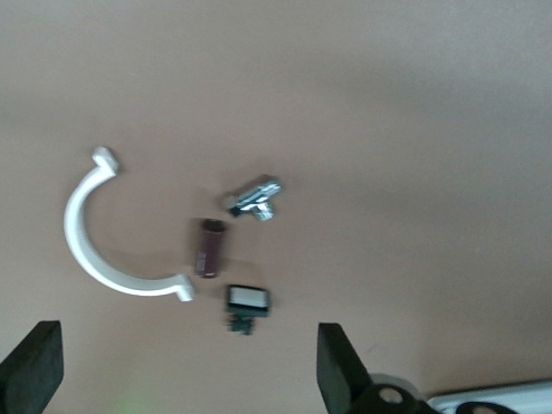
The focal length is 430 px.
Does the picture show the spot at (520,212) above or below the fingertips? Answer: above
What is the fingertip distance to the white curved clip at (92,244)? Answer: 37.0 centimeters
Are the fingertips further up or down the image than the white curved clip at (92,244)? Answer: down
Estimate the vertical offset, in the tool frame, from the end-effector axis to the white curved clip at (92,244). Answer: down by 4.0 centimeters
